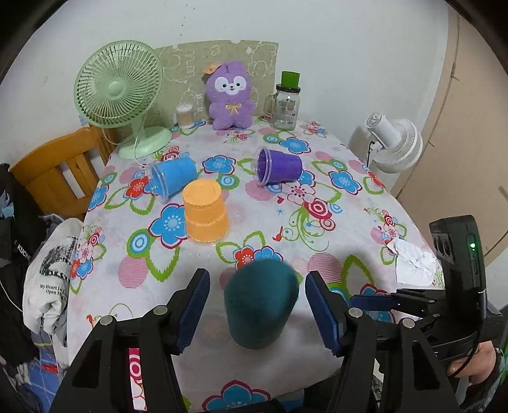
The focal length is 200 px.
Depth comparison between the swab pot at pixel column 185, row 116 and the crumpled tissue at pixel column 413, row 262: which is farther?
the swab pot

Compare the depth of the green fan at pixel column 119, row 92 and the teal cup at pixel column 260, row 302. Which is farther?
the green fan

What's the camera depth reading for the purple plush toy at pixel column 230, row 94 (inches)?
18.3 in

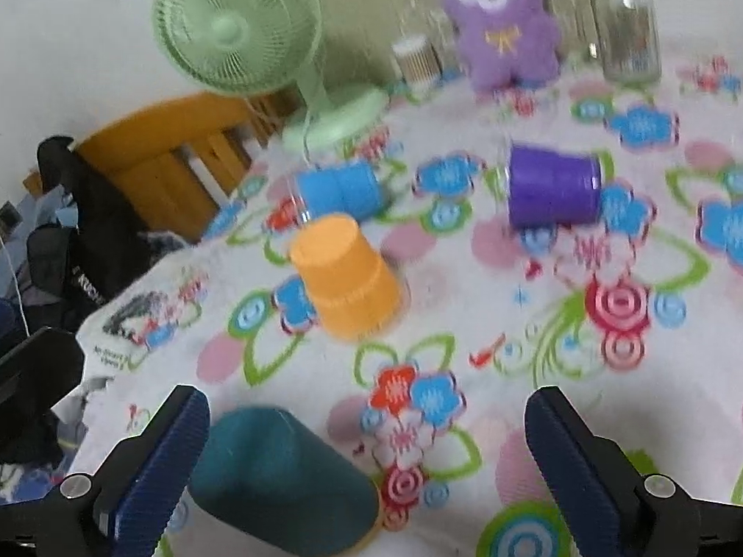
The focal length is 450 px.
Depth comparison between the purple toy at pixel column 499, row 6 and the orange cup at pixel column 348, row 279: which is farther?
the purple toy

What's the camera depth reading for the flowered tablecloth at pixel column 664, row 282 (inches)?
10.6 in

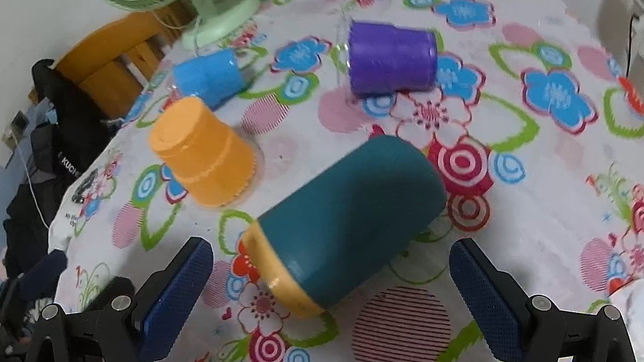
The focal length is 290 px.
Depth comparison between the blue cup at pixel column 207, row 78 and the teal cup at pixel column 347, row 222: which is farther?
the blue cup

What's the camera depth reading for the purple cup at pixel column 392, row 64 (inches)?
8.5 in

